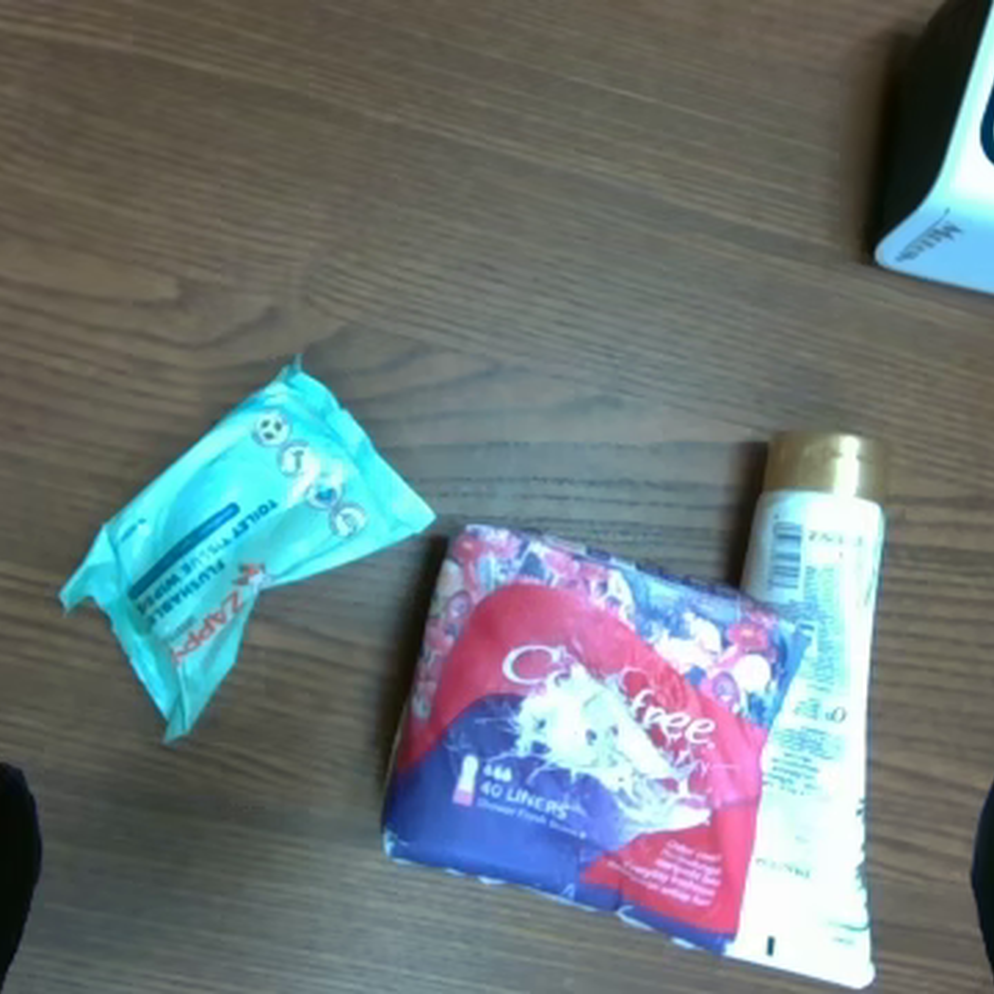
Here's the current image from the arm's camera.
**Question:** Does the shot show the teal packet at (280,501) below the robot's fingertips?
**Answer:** nope

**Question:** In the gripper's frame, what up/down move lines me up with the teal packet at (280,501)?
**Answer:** 7.3 cm down

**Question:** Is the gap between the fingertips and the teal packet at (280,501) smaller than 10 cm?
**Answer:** nope

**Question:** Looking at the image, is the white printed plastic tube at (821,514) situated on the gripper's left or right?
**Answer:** right

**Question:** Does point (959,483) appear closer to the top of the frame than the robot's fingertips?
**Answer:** yep

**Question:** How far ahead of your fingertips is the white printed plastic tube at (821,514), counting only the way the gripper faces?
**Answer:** about 23.3 cm

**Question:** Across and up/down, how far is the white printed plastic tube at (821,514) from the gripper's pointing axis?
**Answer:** 12.7 cm to the right; 8.2 cm down

